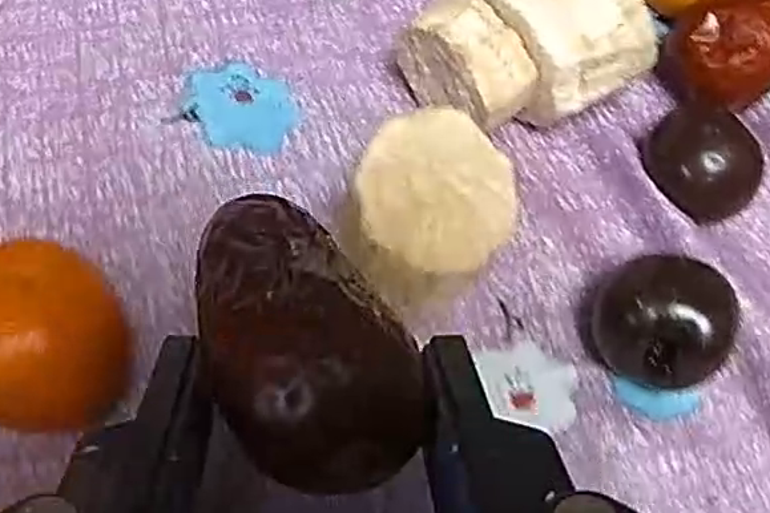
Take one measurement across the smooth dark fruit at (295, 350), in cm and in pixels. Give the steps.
True size: about 2.6 cm
Edge pixels: (219, 409), (370, 292)
Size in the image = sqrt((370 - 219)^2 + (409 - 292)^2) = 191 px
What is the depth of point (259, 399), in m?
0.10
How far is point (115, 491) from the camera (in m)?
0.09
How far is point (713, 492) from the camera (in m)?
0.13
